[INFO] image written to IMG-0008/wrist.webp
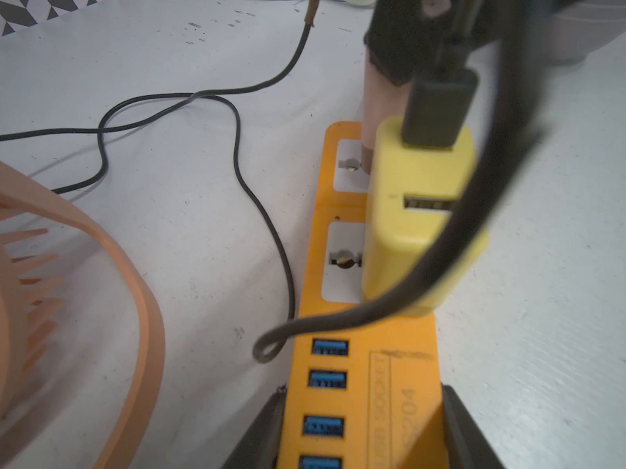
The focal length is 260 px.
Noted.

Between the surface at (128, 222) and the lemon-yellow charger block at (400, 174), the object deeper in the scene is the surface at (128, 222).
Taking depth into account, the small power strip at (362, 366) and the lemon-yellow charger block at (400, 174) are 60 millimetres apart.
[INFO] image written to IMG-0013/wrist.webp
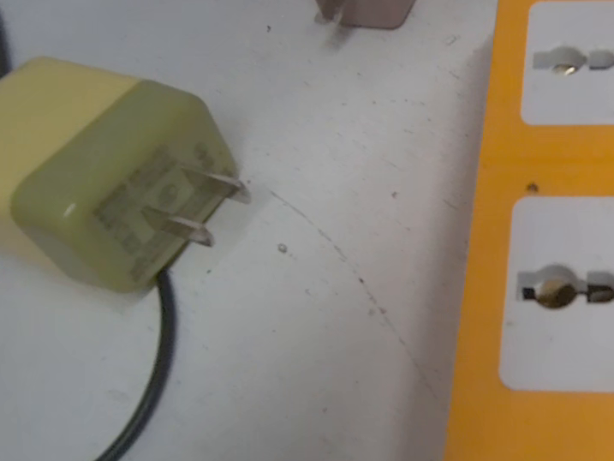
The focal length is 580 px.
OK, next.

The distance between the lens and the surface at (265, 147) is 166 millimetres.
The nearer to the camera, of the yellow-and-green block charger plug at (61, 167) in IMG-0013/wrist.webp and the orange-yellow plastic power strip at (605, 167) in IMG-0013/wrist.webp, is the orange-yellow plastic power strip.
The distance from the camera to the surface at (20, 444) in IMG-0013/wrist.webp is 149 millimetres.
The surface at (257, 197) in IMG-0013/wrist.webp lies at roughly 159 millimetres from the camera.
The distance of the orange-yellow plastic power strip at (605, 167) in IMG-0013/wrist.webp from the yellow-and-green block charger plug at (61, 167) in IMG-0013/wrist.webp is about 110 millimetres.
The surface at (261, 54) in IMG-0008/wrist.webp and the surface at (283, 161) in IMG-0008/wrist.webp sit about 145 millimetres from each other.
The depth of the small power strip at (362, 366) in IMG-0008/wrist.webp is 88 millimetres.
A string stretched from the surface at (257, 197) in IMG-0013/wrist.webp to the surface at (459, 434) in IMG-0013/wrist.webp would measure 89 millimetres.
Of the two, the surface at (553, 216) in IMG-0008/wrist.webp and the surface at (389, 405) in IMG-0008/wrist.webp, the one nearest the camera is the surface at (389, 405) in IMG-0008/wrist.webp.
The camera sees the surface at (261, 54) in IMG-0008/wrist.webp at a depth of 265 millimetres.
